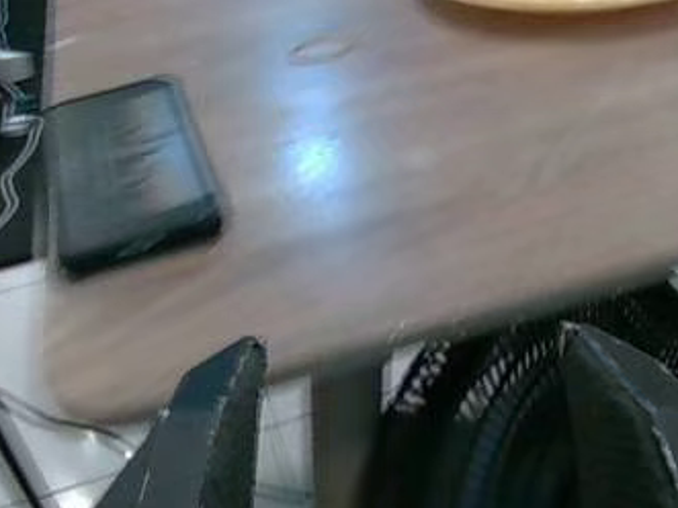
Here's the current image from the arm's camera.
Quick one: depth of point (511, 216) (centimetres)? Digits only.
34.2
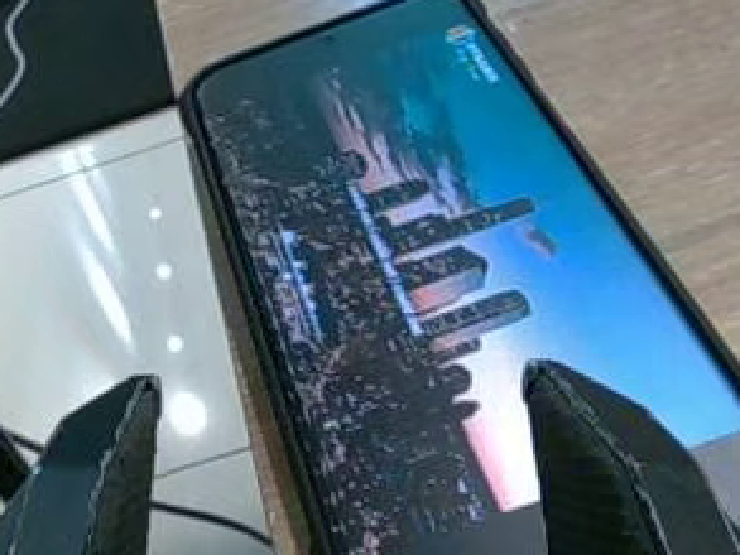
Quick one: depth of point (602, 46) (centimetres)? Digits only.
24.5
